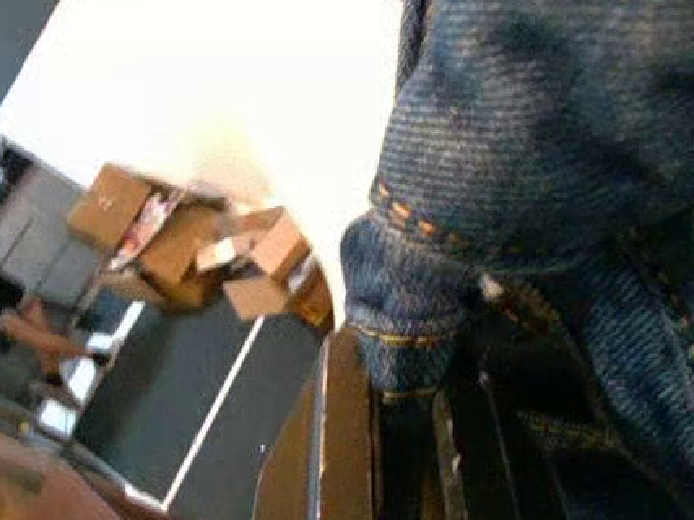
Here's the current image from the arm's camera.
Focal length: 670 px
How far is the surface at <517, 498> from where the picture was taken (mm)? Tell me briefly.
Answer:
The surface at <517, 498> sits 67 mm from the camera.
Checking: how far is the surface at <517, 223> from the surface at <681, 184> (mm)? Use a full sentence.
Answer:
The vector from the surface at <517, 223> to the surface at <681, 184> has a length of 16 mm.
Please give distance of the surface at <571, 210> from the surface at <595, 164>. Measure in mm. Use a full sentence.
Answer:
The real-world distance between the surface at <571, 210> and the surface at <595, 164> is approximately 5 mm.
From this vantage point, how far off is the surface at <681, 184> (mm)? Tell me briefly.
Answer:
The depth of the surface at <681, 184> is 63 mm.
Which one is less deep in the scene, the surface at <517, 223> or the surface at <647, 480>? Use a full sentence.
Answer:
Of the surface at <517, 223> and the surface at <647, 480>, the camera is closer to the surface at <517, 223>.
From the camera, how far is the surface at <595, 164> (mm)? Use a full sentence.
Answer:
Measured from the camera, the surface at <595, 164> is 61 mm away.
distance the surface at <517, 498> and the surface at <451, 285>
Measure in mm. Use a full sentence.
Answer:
The actual distance between the surface at <517, 498> and the surface at <451, 285> is close to 23 mm.
